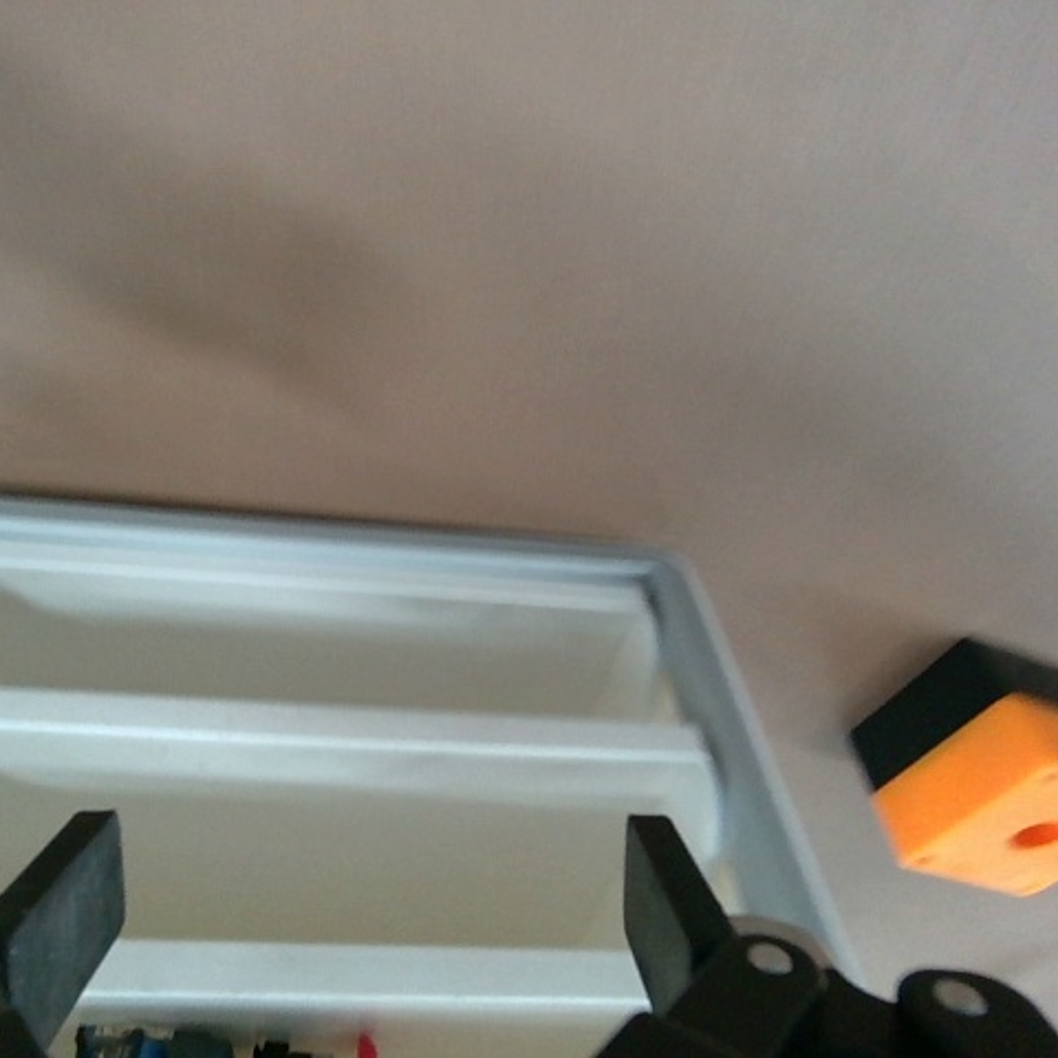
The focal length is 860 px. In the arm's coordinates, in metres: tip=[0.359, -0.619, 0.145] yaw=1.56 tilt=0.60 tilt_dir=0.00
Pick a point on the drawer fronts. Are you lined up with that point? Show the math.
Drawer fronts: at (267, 750)
Spot straight below the gripper: (389, 431)
Offset right in the image ≈ -0.034 m
Offset up in the image ≈ -0.045 m
Image right, in the arm's axes = (cos(yaw), sin(yaw)) = (cos(1.56), sin(1.56)) = (0.011, 1.000)
Image up, in the arm's axes = (-sin(yaw), cos(yaw)) = (-1.000, 0.011)
Move = offset right * image right + offset up * image up = -0.034 * (0.011, 1.000) + (-0.045) * (-1.000, 0.011) = (0.045, -0.034) m
New position = tip + move = (0.359, -0.619) + (0.045, -0.034) = (0.404, -0.653) m
Distance to move = sqrt(0.045^2 + (-0.034)^2) = 0.056 m
Lined up (within 0.02 m)? 0.056 >= 0.02, so no
